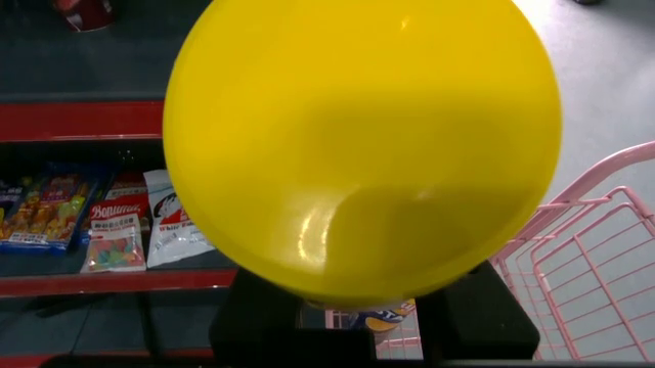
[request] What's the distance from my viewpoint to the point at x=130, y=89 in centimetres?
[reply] 35.8 centimeters
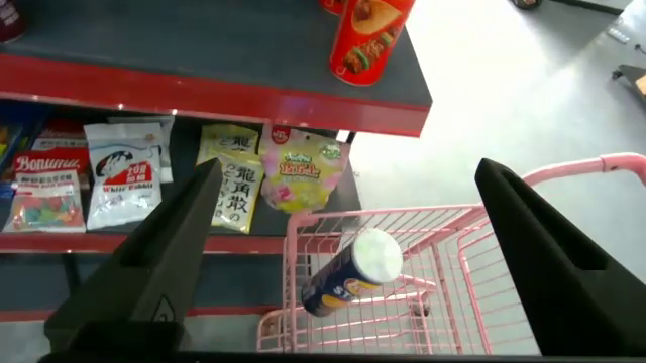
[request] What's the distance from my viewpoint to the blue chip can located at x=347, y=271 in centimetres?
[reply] 41.9 centimeters
